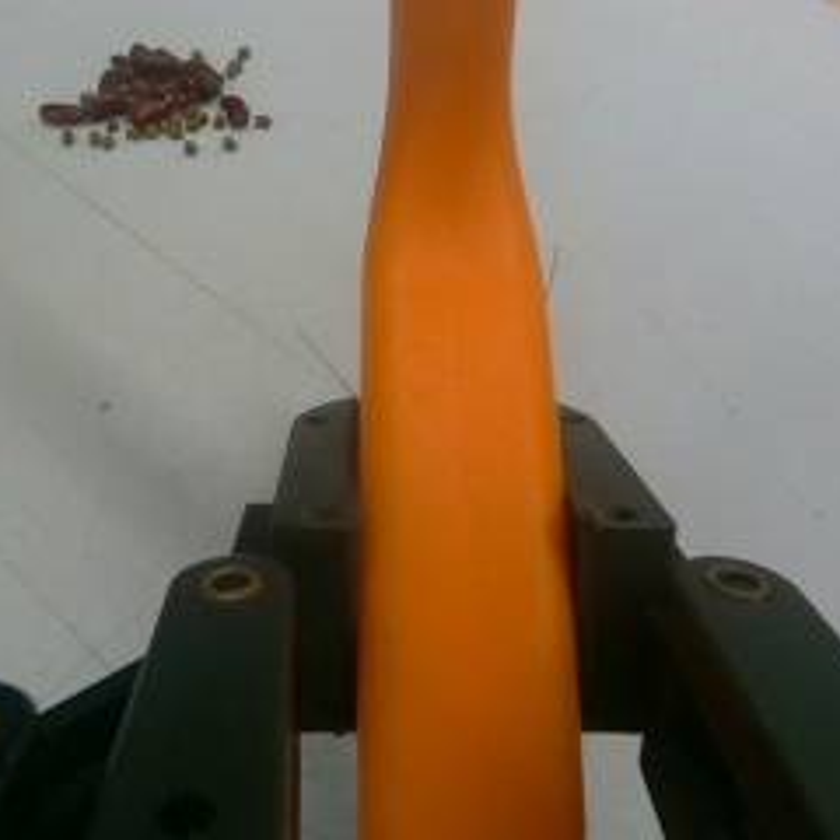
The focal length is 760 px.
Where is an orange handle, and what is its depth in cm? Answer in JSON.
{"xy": [470, 729], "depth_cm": 7.4}
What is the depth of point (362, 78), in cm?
28.6
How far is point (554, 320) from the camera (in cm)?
23.1
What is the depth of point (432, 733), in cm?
7.4
